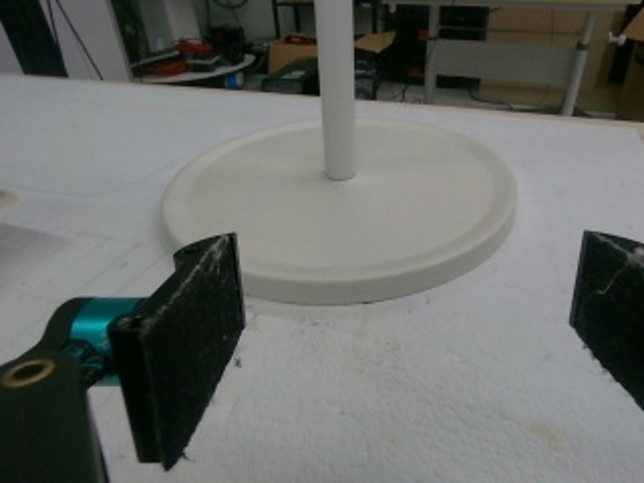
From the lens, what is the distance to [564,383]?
14.1 centimetres

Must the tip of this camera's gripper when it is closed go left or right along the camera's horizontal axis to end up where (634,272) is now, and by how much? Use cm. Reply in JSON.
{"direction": "right", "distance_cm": 3.6}

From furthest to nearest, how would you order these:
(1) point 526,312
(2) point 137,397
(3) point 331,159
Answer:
(3) point 331,159 > (1) point 526,312 > (2) point 137,397

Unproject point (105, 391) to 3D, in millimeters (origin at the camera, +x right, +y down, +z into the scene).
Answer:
(-74, 52, 156)

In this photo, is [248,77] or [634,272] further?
[248,77]

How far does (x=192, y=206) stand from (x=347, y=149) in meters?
0.091

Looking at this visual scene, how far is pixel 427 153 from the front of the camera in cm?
27.8

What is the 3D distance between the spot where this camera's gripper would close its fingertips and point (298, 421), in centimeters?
6.4

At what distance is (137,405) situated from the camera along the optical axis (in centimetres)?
6.4

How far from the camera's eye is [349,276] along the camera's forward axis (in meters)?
0.183

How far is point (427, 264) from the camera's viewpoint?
0.184 meters

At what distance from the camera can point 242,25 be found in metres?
3.302

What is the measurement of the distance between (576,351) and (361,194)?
13.2 centimetres

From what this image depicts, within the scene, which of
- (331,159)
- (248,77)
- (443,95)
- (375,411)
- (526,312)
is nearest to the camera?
(375,411)

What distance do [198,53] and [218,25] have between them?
60.3 cm

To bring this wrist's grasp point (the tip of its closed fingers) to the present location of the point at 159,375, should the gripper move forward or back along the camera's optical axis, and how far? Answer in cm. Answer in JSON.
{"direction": "back", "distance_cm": 4.6}

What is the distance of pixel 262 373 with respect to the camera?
15.9cm

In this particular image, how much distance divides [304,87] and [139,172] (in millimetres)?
1502

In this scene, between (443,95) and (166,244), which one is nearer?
(166,244)

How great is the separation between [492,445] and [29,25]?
1541 millimetres

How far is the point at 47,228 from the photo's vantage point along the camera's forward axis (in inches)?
10.26

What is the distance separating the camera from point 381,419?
5.45 inches

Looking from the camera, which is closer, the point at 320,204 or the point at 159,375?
the point at 159,375

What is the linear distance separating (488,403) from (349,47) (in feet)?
0.593

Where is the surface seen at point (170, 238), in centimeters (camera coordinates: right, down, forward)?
(-7.5, -0.1, 22.4)

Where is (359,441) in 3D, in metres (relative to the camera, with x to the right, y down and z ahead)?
(0.012, 0.062, 0.133)

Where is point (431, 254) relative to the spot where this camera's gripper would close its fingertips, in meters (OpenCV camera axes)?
(0.030, -0.003, 0.079)
